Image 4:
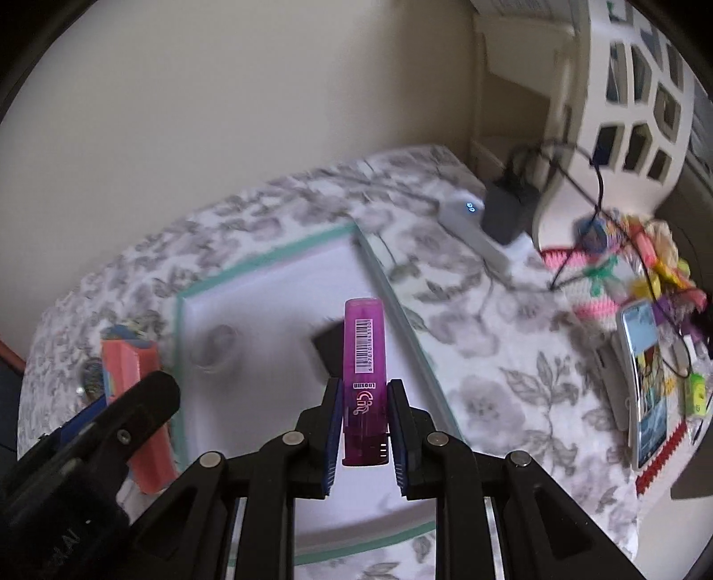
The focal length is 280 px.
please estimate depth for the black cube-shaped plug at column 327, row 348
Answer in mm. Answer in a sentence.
The camera's distance to the black cube-shaped plug at column 327, row 348 comes out to 220 mm.
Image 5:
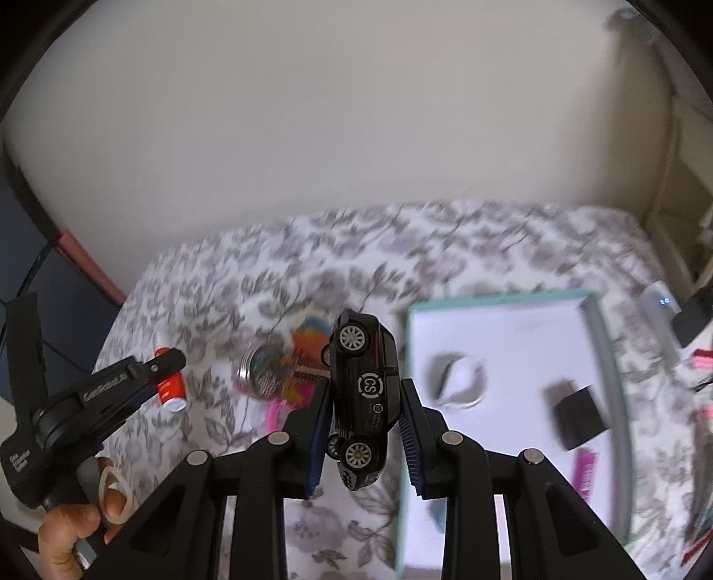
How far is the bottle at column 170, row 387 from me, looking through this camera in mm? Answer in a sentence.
The depth of the bottle at column 170, row 387 is 171 mm.
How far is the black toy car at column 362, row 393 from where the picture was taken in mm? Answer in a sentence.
In this image, the depth of the black toy car at column 362, row 393 is roughly 104 mm.
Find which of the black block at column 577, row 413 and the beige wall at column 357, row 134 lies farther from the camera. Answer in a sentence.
Of the black block at column 577, row 413 and the beige wall at column 357, row 134, the camera is farther from the beige wall.
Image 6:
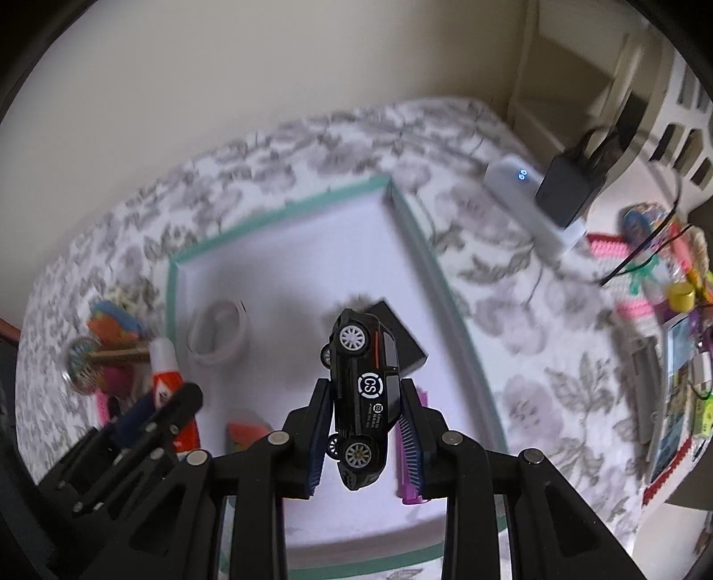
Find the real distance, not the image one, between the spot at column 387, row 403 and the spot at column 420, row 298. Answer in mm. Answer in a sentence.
The 3D distance between the spot at column 387, row 403 and the spot at column 420, row 298 comes to 127 mm.
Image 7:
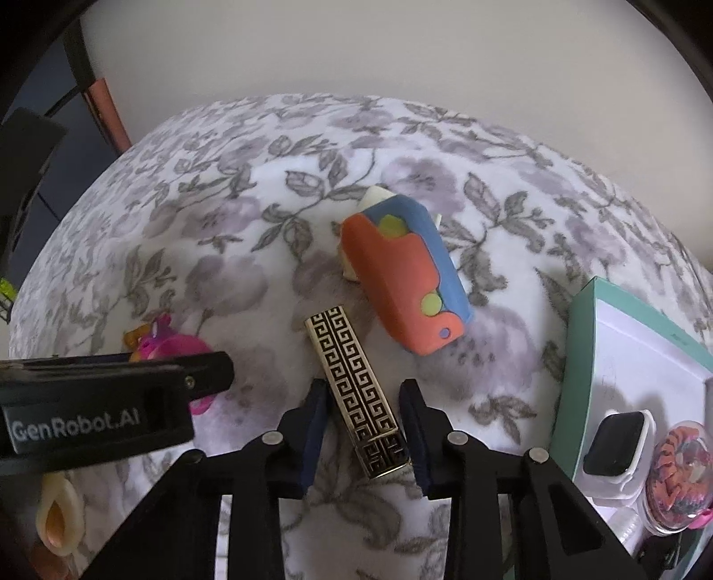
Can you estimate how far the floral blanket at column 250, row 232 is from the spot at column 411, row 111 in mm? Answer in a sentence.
The distance of the spot at column 411, row 111 from the floral blanket at column 250, row 232 is about 250 mm.
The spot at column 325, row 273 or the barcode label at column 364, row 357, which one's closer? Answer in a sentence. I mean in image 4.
Looking at the barcode label at column 364, row 357 and the spot at column 325, row 273, what sits nearer the lens is the barcode label at column 364, row 357.
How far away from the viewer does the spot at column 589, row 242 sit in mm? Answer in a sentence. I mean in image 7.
Along the camera's viewing axis, the spot at column 589, row 242 is 161 mm out.
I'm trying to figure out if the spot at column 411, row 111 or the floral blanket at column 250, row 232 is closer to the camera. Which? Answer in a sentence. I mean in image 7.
Of the spot at column 411, row 111 and the floral blanket at column 250, row 232, the lower depth value goes to the floral blanket at column 250, row 232.
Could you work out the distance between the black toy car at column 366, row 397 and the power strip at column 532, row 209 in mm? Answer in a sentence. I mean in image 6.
The actual distance between the black toy car at column 366, row 397 and the power strip at column 532, row 209 is close to 232 mm.
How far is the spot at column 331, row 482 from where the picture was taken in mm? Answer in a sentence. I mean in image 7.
Looking through the camera, the spot at column 331, row 482 is about 108 mm away.
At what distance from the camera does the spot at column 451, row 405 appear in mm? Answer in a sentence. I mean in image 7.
The camera's distance to the spot at column 451, row 405 comes out to 121 mm.
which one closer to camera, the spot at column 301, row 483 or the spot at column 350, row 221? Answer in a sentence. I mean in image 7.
The spot at column 301, row 483 and the spot at column 350, row 221 differ in depth, and the closer of them is the spot at column 301, row 483.
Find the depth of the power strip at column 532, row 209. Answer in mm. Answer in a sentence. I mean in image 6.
The power strip at column 532, row 209 lies at roughly 209 mm from the camera.
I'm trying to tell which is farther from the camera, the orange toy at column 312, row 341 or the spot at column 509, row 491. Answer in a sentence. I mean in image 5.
Comparing the orange toy at column 312, row 341 with the spot at column 509, row 491, the object at greater depth is the orange toy at column 312, row 341.
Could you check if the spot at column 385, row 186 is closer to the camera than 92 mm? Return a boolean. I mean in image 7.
false
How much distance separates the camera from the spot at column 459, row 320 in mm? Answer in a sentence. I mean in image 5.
The camera sees the spot at column 459, row 320 at a depth of 303 mm.
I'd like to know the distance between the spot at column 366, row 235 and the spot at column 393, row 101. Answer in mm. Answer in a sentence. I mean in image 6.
The segment joining the spot at column 366, row 235 and the spot at column 393, row 101 has a length of 285 mm.
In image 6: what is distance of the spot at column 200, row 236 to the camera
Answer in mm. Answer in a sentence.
The range from the camera to the spot at column 200, row 236 is 268 mm.
